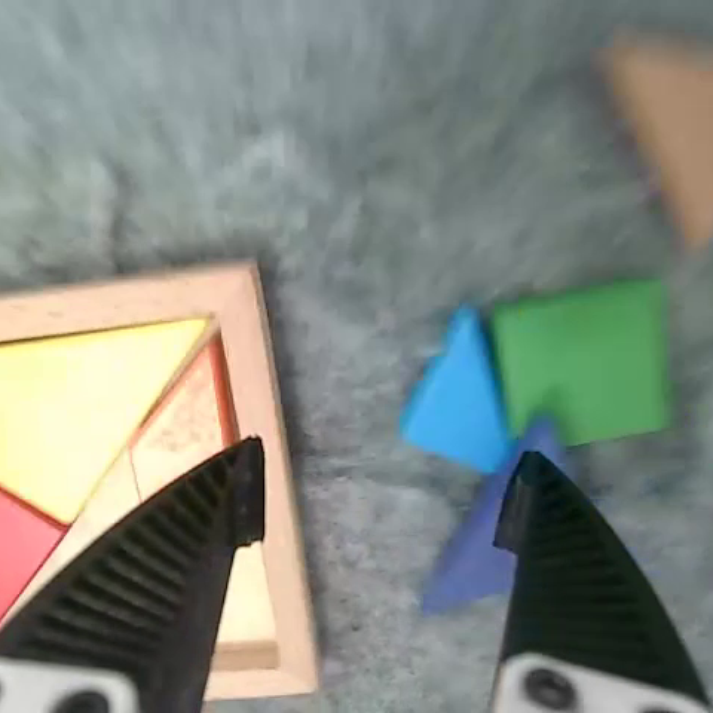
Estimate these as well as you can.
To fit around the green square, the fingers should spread 4 centimeters.
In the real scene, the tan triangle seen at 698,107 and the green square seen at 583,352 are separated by 5 centimeters, point to point.
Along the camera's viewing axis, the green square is 15 centimeters out.
